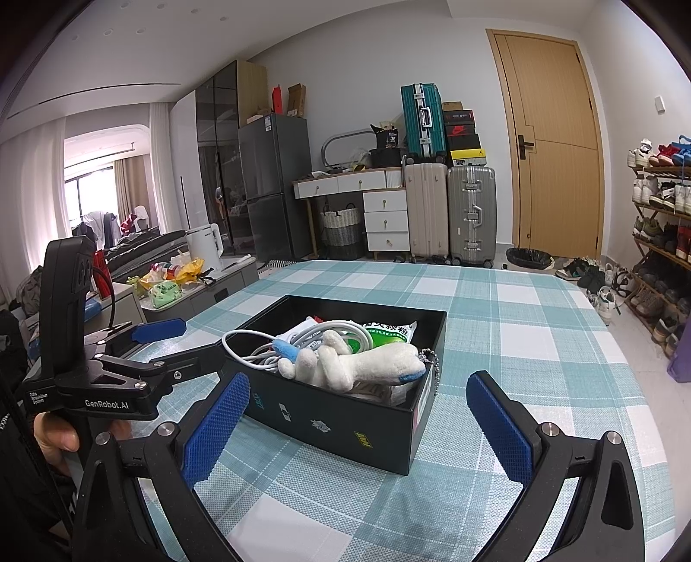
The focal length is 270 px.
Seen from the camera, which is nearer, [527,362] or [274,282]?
[527,362]

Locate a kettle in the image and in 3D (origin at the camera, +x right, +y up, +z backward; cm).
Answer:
[207, 246], at (-68.2, 23.8, -104.3)

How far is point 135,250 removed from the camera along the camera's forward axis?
4.352 feet

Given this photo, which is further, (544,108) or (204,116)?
(204,116)

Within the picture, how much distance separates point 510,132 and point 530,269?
147.9cm

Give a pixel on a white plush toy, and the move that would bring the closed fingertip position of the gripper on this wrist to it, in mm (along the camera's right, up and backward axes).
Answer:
[367,361], offset (4, -1, -27)

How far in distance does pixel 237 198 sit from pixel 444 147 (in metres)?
2.089

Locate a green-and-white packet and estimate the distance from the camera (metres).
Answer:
(388,330), 0.219 metres

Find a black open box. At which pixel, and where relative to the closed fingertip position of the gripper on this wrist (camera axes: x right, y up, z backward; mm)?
(345, 421), offset (-9, -38, -22)

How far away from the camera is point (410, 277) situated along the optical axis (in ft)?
1.665

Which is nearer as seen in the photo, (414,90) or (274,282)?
(274,282)

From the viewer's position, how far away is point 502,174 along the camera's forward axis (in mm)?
1790

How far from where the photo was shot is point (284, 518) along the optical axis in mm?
126

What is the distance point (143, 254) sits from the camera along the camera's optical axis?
1.366 meters

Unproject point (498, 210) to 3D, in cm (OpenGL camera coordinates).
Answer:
(118.2, 75.1, -193.8)

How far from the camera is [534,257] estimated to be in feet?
3.623

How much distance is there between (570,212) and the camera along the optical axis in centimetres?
164.0

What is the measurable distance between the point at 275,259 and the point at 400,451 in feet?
8.252

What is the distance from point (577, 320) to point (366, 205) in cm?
183.1

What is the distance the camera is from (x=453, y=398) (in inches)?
8.61

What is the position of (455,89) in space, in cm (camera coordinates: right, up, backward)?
(80.4, 173.6, -156.8)

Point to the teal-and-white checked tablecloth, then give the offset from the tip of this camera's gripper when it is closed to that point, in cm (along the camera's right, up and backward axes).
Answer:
(540, 323), offset (25.0, 0.3, -17.5)
